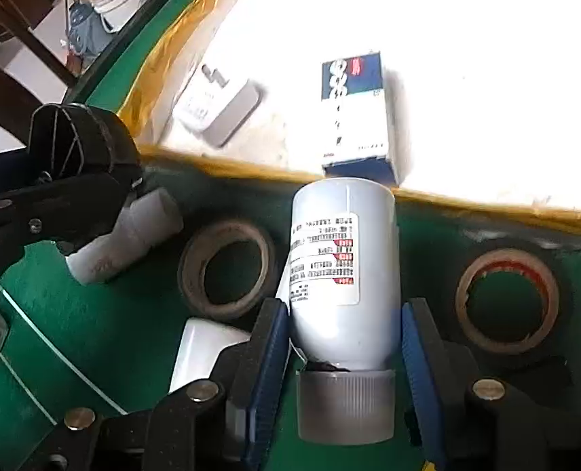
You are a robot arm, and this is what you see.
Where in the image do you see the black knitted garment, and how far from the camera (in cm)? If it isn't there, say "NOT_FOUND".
NOT_FOUND

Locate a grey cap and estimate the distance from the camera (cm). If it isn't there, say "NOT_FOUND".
(x=347, y=408), 10.6 centimetres

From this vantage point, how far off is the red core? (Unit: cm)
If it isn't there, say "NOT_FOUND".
17.2

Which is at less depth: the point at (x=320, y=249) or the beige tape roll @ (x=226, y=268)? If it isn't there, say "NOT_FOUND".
point at (x=320, y=249)

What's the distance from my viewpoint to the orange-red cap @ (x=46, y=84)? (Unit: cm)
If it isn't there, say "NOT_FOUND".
NOT_FOUND

